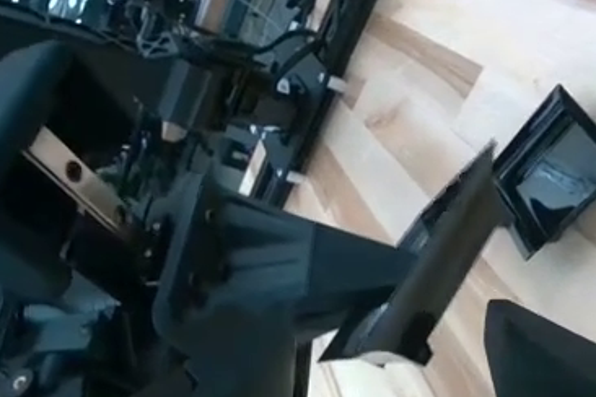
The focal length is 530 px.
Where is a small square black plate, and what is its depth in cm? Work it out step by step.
Pixel: (560, 163)
Opposite edges: (509, 209), (595, 125)
Apparent size = sqrt((595 - 509)**2 + (209 - 125)**2) = 120 px
True size ~ 5.7 cm
Depth = focal length * true size / apparent size = 530 * 5.7 / 120 = 25.2 cm
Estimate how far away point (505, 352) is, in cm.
9.6
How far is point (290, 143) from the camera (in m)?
0.55
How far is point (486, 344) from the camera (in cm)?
10.9
